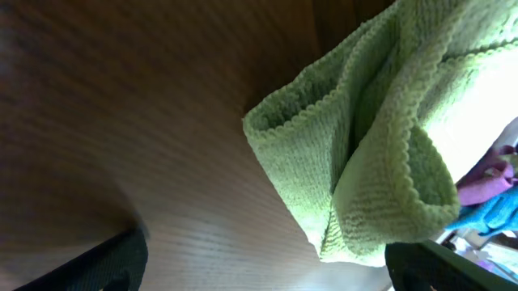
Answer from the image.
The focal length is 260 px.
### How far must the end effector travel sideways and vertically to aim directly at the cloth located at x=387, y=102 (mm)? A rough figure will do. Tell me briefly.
36 millimeters to the right and 51 millimeters up, roughly.

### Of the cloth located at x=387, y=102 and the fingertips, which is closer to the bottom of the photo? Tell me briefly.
The fingertips are nearer the bottom of the photo than the cloth located at x=387, y=102.

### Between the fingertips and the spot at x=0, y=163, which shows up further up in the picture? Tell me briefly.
The spot at x=0, y=163 is further up in the picture.

